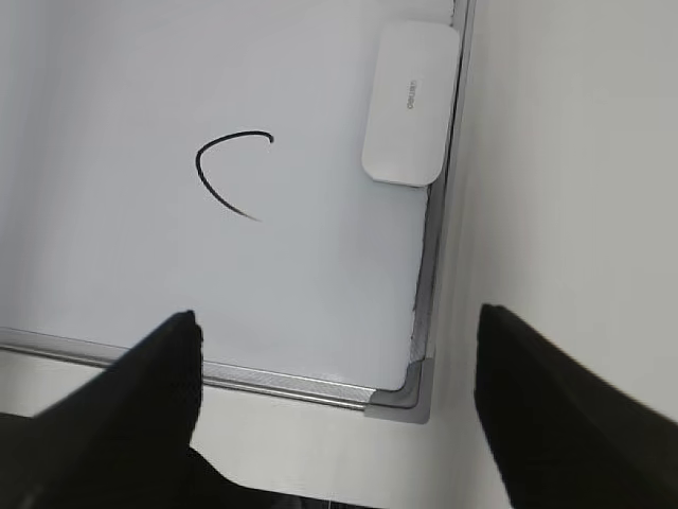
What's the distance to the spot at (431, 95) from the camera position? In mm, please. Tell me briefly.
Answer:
Roughly 431 millimetres.
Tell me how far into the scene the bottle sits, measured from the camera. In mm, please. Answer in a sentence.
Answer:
I can't tell, because I don't see any bottle.
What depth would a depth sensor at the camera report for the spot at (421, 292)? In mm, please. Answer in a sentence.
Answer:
It's roughly 406 millimetres from the lens.
